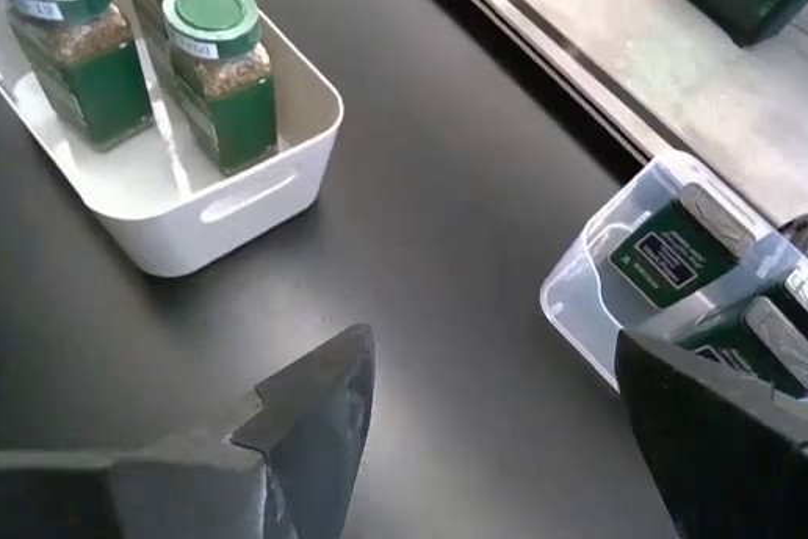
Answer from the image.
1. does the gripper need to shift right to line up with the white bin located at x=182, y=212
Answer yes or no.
No
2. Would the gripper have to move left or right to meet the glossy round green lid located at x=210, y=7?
Hmm, left.
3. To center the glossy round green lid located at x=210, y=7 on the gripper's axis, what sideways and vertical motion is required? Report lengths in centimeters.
You'd move 13.2 centimeters to the left and 8.6 centimeters up.
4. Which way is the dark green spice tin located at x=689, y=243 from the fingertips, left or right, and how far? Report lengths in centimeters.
Best guess: 14.7 centimeters to the right.
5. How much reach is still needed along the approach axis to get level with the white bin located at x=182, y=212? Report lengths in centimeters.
Roughly 13.8 centimeters.
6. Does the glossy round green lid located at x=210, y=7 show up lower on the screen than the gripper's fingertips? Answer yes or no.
No.
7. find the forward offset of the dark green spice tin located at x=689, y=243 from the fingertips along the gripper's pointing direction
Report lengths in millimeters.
About 218 millimeters, forward only.
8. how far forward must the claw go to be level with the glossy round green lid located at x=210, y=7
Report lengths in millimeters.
189 millimeters ahead.
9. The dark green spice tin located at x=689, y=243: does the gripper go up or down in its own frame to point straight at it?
To aim directly at the dark green spice tin located at x=689, y=243, the end effector must shift, in its own frame, down.
